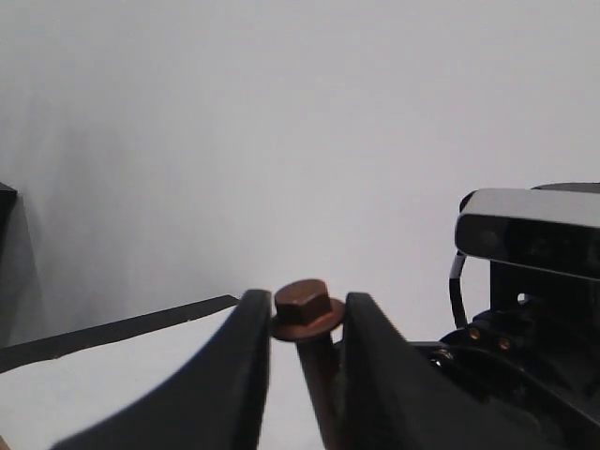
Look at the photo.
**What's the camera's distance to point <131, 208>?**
0.987 metres

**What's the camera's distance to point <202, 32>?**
0.846 metres

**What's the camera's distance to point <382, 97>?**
0.686 metres

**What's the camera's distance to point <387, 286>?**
0.720 metres

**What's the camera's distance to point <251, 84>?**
0.804 metres

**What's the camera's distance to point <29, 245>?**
1.186 metres

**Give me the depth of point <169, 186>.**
0.927 metres

